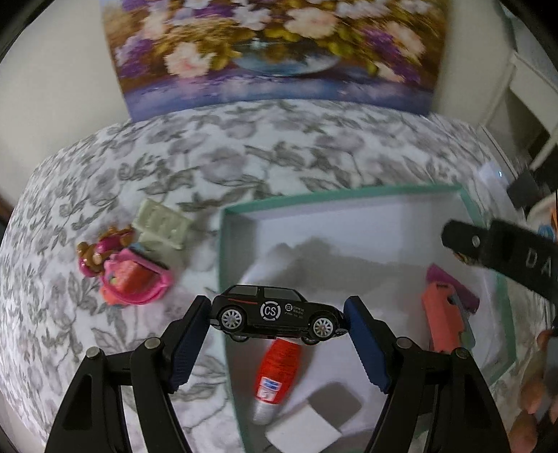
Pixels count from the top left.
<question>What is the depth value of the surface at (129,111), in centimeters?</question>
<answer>31.9cm from the camera.</answer>
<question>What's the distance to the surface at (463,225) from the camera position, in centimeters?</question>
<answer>Estimated at 9.9cm.</answer>
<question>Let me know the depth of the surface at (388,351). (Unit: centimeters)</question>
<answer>Maybe 6.5cm.</answer>
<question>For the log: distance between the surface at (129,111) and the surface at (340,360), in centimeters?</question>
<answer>Just about 51.1cm.</answer>
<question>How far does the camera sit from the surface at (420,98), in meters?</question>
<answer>It's 0.299m away.</answer>
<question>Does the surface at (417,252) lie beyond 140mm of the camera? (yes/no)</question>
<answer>yes</answer>
